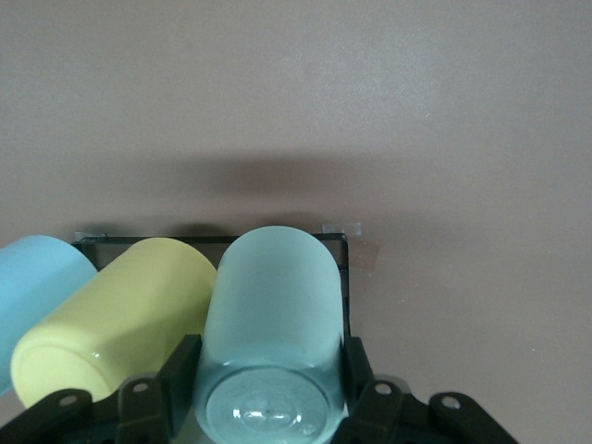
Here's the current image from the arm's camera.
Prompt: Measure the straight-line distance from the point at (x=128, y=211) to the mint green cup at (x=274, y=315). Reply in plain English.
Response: Close to 8.2 in.

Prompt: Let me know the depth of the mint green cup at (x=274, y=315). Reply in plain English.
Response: It's 5.4 in away.

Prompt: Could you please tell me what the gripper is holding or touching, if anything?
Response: The gripper's black fingers appear to be around a pale blue-green cup.

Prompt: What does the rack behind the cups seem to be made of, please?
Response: The rack seems to be made of black metal wire.

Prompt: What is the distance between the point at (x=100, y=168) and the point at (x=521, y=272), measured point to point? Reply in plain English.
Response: Roughly 13.7 in in a straight line.

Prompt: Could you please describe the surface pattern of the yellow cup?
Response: Plain, with no printed pattern

